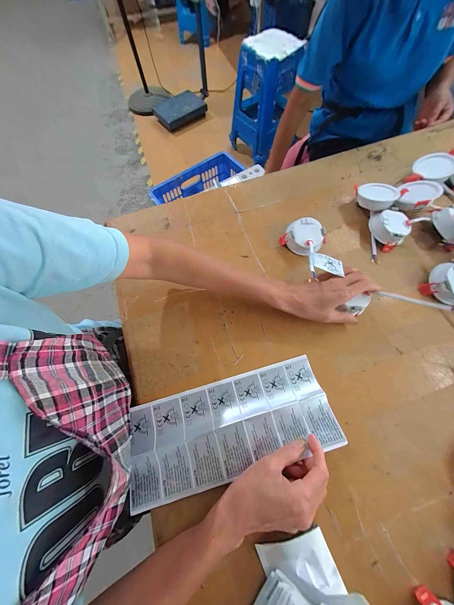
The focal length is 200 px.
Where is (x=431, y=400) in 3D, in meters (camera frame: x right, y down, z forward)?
(0.302, 0.144, 0.297)

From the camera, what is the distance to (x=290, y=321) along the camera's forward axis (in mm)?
352

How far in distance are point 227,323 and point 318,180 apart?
38.9 centimetres

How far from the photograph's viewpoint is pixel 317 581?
222 mm

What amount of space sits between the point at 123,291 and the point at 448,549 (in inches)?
22.62

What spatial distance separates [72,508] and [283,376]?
272mm

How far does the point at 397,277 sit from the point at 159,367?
0.45m

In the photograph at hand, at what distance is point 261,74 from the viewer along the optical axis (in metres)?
1.19

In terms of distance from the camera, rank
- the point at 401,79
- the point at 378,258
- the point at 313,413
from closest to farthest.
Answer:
the point at 313,413, the point at 378,258, the point at 401,79

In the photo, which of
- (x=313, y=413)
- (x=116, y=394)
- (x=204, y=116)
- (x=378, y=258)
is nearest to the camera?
(x=116, y=394)

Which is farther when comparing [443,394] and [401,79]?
[401,79]

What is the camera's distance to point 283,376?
1.039 feet

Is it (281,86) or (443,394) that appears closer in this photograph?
(443,394)

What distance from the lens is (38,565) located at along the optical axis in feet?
0.48

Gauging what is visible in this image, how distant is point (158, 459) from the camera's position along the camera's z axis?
27.5 centimetres

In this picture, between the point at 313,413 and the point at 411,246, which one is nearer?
the point at 313,413

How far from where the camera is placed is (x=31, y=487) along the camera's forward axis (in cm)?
15.9

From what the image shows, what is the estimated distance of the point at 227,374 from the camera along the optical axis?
0.32m

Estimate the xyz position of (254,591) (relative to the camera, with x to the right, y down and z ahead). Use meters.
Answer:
(0.032, 0.336, 0.233)

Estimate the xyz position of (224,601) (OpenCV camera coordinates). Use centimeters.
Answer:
(-0.3, 34.8, 23.4)

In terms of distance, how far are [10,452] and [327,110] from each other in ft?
3.58

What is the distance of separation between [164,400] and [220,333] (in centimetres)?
13.4

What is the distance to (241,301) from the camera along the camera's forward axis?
369mm
